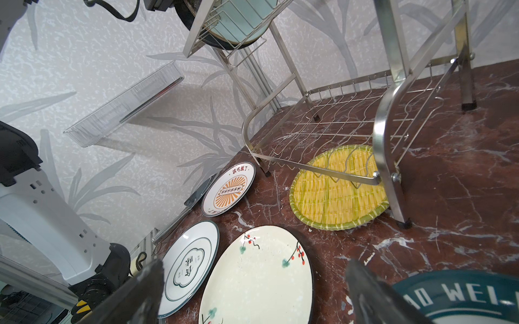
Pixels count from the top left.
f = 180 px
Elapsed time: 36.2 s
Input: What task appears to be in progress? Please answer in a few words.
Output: Arranging plates with a rack
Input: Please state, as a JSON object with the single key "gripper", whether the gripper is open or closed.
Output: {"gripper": "open"}
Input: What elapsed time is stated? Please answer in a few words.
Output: 36.2 seconds
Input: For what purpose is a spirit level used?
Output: A spirit level is used to check whether a surface is horizontal or vertical.
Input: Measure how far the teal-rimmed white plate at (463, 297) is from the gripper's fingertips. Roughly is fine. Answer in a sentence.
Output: That's about 202 mm.
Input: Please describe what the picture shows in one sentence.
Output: Several decorated plates lie on a dark reddish marbled surface beside a metal rack and a round yellow item, with part of a white robotic device at the left.
